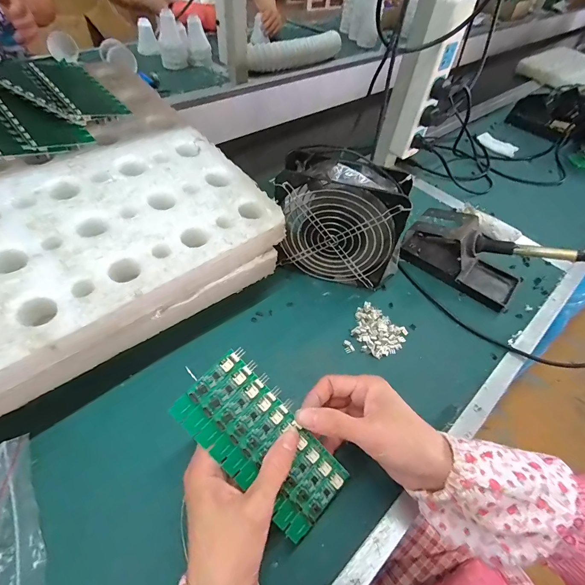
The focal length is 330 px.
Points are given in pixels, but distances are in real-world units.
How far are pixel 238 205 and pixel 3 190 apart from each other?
222 mm

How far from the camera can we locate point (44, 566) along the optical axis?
0.247 meters

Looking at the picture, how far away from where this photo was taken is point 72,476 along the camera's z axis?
0.283 metres

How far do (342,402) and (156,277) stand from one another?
199mm

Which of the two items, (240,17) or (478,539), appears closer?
(478,539)

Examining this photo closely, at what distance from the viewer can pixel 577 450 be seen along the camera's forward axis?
121.4 cm

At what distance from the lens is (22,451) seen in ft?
0.894

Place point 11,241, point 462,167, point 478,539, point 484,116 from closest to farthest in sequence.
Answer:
1. point 478,539
2. point 11,241
3. point 462,167
4. point 484,116

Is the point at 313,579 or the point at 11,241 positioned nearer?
the point at 313,579

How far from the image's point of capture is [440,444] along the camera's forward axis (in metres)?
0.252

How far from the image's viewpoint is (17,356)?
0.234 m

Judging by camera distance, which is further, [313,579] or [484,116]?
[484,116]

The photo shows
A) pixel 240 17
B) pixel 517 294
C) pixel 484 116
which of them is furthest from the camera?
pixel 484 116

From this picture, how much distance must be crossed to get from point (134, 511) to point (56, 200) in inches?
11.79

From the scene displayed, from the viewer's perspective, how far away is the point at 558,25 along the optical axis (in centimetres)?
148.0

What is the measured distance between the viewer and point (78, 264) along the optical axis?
28.0 centimetres

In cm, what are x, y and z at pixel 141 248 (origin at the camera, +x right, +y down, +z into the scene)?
(-13.9, -4.1, 30.1)

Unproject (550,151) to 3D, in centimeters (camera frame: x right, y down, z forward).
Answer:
(60.8, -33.3, 77.3)

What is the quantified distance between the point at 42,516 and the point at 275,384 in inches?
8.58

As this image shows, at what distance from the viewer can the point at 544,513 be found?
0.239 metres

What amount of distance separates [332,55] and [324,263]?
971mm

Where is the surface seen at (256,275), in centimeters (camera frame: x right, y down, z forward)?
(-4.1, -1.9, 37.5)

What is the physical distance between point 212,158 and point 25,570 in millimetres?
409
